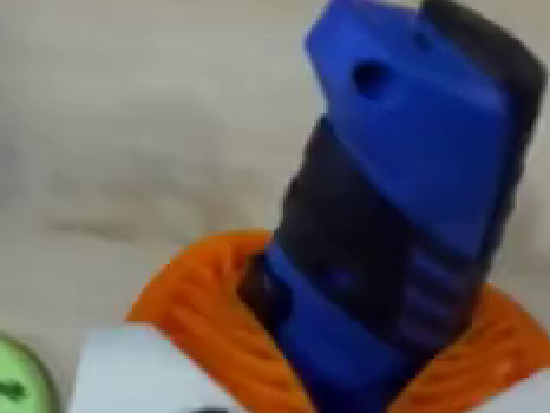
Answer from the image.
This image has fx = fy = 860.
Quick one: the surface at column 12, row 48 or the surface at column 397, row 258, which is farther out from the camera? Tell me briefly. It would be the surface at column 12, row 48.
What's the distance to the blue screwdriver at column 404, row 197 from the camera position? Tell me briefly. Approximately 5.7 inches.
Judging by depth only, is the surface at column 223, row 161 nearer to the viewer than the surface at column 173, row 369? No
distance from camera to the surface at column 426, row 223? Tell me briefly. The surface at column 426, row 223 sits about 5.7 inches away.
Give an estimate of the distance between the surface at column 173, row 369 and the blue screwdriver at column 404, row 197. Tell me briefly. About 1.9 inches, straight-line.
How far is the surface at column 95, row 133 from me, looking through this camera? Tell me briefly. The depth is 18.3 inches.
At what distance from the camera does the surface at column 194, row 17 appear? Tell me briefly. Maybe 18.5 inches.
